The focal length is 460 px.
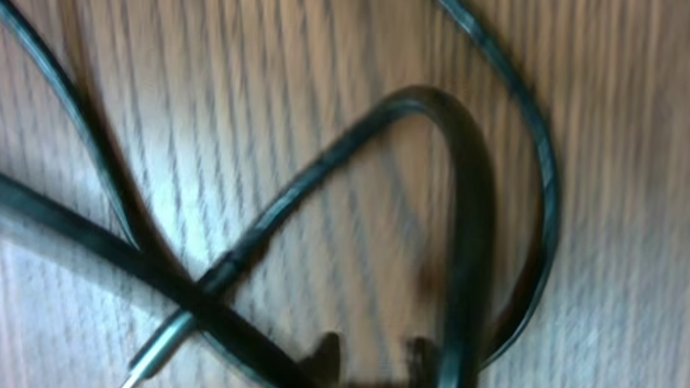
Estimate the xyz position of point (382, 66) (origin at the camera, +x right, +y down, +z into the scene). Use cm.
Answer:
(1.0, -3.2, 11.3)

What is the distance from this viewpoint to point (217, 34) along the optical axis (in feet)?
0.392

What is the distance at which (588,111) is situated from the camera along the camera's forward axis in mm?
105

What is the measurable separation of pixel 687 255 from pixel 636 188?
0.071ft

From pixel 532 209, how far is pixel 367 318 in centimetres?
5.2

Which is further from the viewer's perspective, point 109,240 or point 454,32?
point 109,240

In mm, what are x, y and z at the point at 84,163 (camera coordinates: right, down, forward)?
(-72, -8, 131)

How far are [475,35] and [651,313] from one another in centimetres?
8.2

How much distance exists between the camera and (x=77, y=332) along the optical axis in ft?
0.458

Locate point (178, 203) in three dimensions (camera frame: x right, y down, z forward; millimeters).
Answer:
(-45, 3, 127)

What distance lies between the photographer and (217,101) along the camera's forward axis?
4.81 inches

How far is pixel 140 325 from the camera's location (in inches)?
5.32

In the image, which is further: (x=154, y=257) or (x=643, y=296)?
(x=154, y=257)

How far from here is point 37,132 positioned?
0.133 meters

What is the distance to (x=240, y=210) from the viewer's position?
0.125 m

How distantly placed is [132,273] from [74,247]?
0.061 feet

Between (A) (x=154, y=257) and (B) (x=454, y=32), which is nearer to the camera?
(B) (x=454, y=32)

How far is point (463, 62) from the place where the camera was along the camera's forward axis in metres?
0.108

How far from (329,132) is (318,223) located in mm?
24

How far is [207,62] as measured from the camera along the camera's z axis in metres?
0.121
